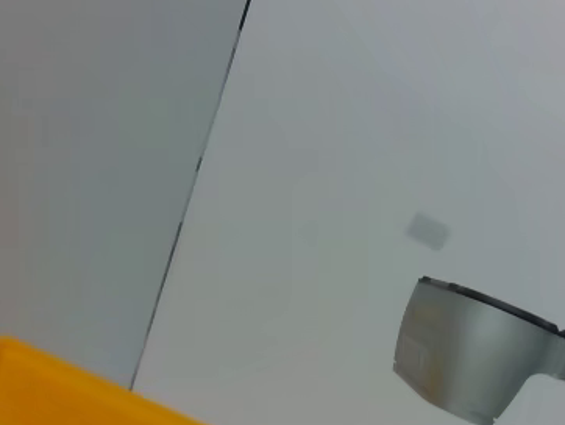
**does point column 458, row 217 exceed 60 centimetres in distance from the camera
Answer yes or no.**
Yes

